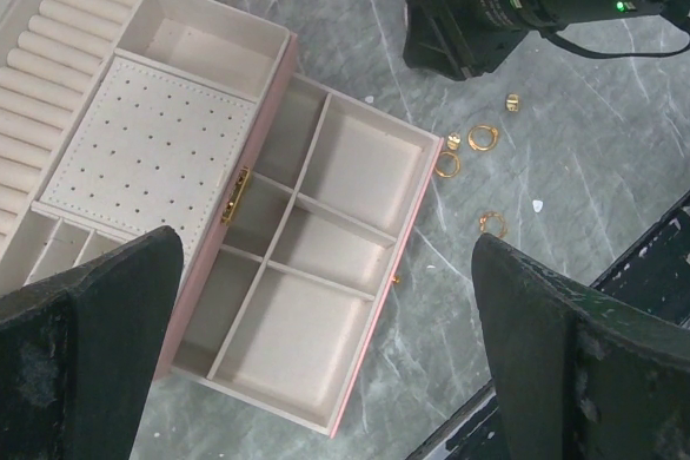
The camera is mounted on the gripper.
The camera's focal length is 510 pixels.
The drawer at (x=279, y=306) is the target; the vertical direction the gold jewelry at (x=495, y=132) needs to travel in the image is down.
In this photo, the way the gold jewelry at (x=495, y=132) must go, left or right, to reach the drawer at (x=279, y=306) is left.
